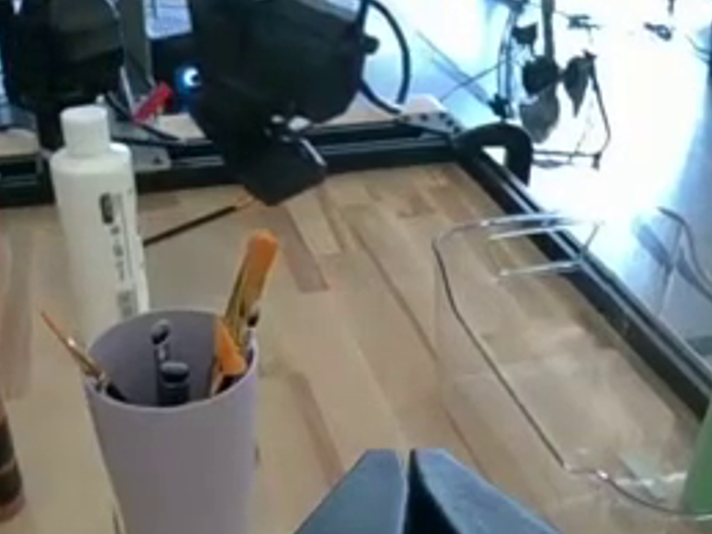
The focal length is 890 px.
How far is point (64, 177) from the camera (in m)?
0.527
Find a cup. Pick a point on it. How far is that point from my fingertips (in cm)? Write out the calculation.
Where the fingertips would meet: at (423, 499), depth ≈ 10.9 cm
Cup: at (174, 450), depth ≈ 37.8 cm
Forward = object depth - fingertip depth = 37.8 - 10.9 = 26.9 cm
Right of the fingertips ≈ -7.9 cm
Down from the fingertips ≈ 2.5 cm
Distance = sqrt(forward^2 + right^2 + down^2) = sqrt(26.9^2 + (-7.9)^2 + 2.5^2) = 28.1 cm
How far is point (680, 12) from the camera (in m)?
4.044
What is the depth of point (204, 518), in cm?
41.1
